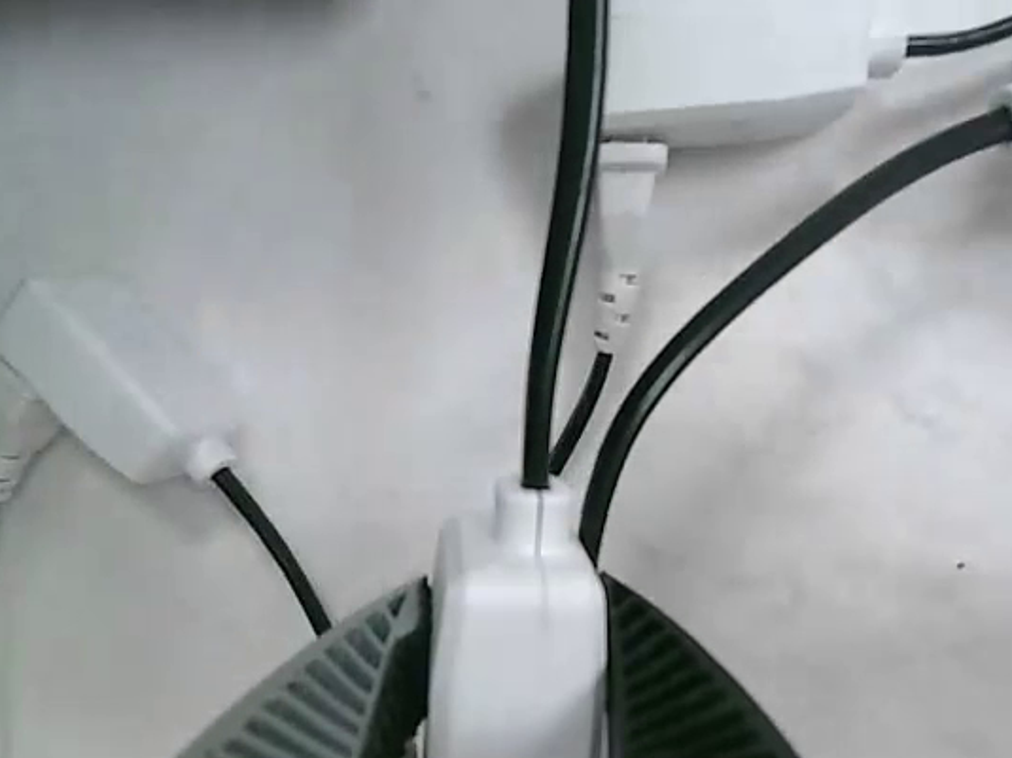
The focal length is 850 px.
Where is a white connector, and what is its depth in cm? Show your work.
Position in the image: (630, 165)
Endpoints: (615, 353), (634, 142)
Apparent size = √((634 - 615)² + (353 - 142)²) = 212 px
Physical size ≈ 3.7 cm
Distance = focal length · physical size / apparent size = 850 · 3.7 / 212 = 14.8 cm
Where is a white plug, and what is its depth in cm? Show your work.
Position in the image: (84, 350)
Endpoints: (0, 321), (232, 437)
Apparent size = √((232 - 0)² + (437 - 321)²) = 259 px
Physical size ≈ 5.2 cm
Distance = focal length · physical size / apparent size = 850 · 5.2 / 259 = 17.1 cm
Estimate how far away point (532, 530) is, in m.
0.11
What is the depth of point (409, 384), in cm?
16.9
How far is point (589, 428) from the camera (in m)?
0.17
